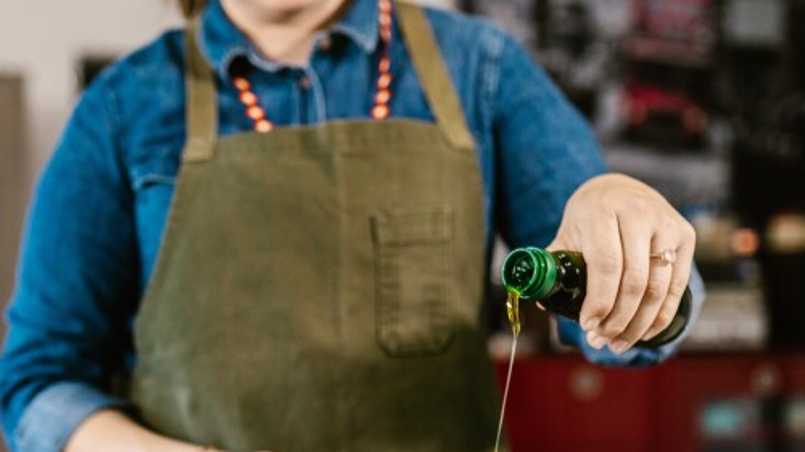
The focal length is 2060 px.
Tell me the distance between the camera and the green glass bottle near (x=569, y=287).
That's 4.8 ft.
